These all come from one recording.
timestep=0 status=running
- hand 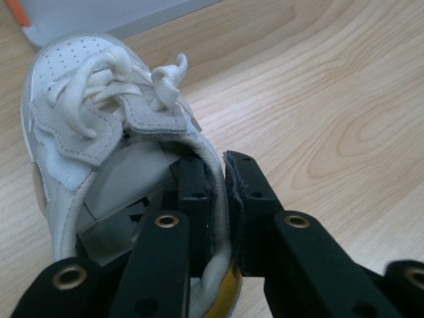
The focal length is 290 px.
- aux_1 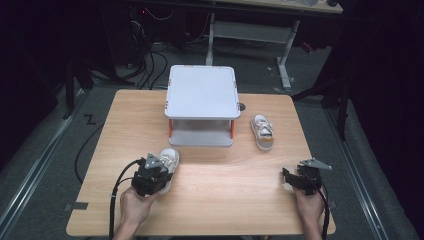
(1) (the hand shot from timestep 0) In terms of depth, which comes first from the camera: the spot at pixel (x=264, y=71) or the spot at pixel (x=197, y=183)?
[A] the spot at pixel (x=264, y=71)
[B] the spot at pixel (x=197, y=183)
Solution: B
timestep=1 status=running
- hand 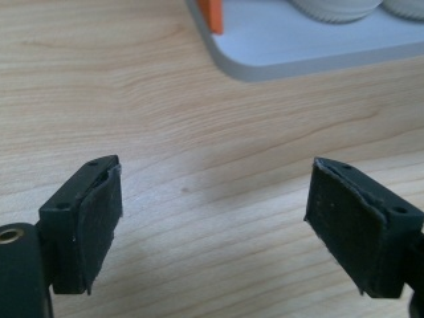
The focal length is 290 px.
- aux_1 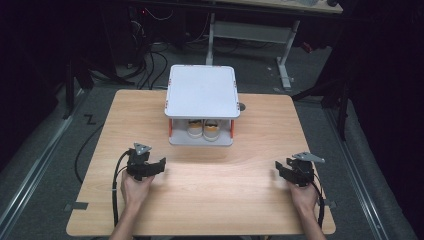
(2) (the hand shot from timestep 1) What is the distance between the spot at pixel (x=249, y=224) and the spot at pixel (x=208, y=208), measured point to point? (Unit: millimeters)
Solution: 19 millimetres
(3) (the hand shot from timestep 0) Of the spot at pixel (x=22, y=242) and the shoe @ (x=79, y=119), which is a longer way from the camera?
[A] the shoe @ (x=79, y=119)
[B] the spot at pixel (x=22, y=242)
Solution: B
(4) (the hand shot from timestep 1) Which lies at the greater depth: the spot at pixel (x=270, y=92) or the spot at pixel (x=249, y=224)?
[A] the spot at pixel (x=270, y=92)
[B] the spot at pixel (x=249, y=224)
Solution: A
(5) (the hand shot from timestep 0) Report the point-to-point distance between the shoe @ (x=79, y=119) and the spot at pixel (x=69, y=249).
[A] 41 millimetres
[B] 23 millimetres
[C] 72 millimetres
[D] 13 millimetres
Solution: A
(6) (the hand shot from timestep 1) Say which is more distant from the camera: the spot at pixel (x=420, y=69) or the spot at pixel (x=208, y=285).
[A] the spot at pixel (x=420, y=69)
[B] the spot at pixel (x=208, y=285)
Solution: A
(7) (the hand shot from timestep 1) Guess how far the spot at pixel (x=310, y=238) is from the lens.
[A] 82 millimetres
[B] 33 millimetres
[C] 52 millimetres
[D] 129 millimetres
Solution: D
